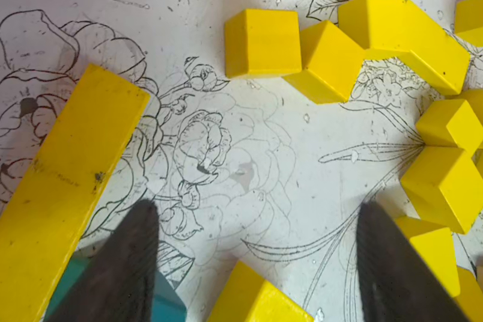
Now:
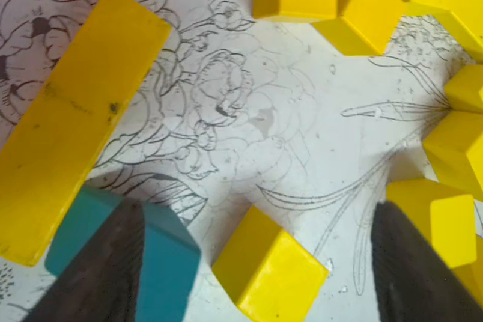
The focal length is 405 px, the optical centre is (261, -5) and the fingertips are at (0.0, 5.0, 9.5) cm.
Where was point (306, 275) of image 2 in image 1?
out of view
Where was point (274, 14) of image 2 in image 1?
[245, 72]
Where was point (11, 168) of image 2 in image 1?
[3, 246]
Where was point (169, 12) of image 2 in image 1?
[148, 80]
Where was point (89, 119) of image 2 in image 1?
[76, 191]
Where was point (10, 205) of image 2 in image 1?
[3, 282]
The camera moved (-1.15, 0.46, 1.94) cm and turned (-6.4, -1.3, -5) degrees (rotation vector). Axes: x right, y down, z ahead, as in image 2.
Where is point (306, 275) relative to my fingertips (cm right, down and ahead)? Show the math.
Match in image 1: out of view, so can't triangulate
Estimated depth ≈ 16.1 cm
Right of the camera ≈ 1.8 cm
Down from the camera ≈ 10.4 cm
Offset = (right, down, depth) − fingertips = (1.8, 10.4, 16.1) − (0.0, 5.0, 9.5) = (1.8, 5.4, 6.6) cm
Between the fingers? no
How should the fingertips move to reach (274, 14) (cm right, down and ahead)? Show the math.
Match in image 1: (245, 72)
Lens distortion: small
Corrected for the turn = (245, 72) rotated by (6.4, 1.3, 5) degrees = (250, 25)
Parallax in x = 250 − 274 = -24 px
Pixels from centre = 250 − 261 = -11 px
Depth = (focal length × move right − pixels from centre × move ahead) ÷ parallax = (405 × (-1.15) − (-11) × 1.94) ÷ (-24) = (-465.75 − (-21.34)) ÷ (-24) = -444.41 ÷ (-24) = 18.5 cm
Right of the camera = (x − centre x) × depth ÷ focal length = (274 − 261) × 18.5 ÷ 405 = 0.6 cm
Down from the camera = (y − centre y) × depth ÷ focal length = (14 − (-5)) × 18.5 ÷ 405 = 0.9 cm
Offset = (right, down, depth) − fingertips = (0.6, 0.9, 18.5) − (0.0, 5.0, 9.5) = (0.6, -4.1, 9.0) cm
Between the fingers? no
